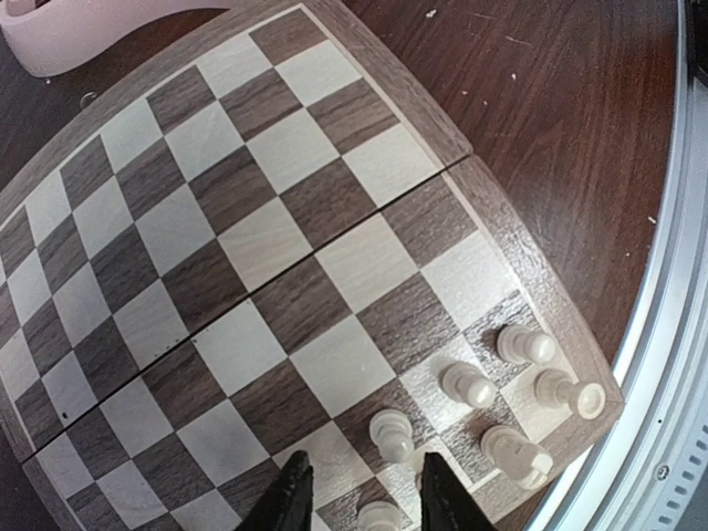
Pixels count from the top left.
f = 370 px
Question: Find the distance between the surface at 583,52 and the camera. Use a full sentence.
Answer: The surface at 583,52 lies at roughly 18.9 cm from the camera.

Question: Work out how far the surface at 190,59 is from the camera's viewpoint. Use a full sentence.
Answer: By my estimate, the surface at 190,59 is 15.4 cm from the camera.

Question: What's the z-distance of the surface at 337,507 from the camera? Use a full sentence.
Answer: Seen from the camera, the surface at 337,507 lies at a depth of 13.4 cm.

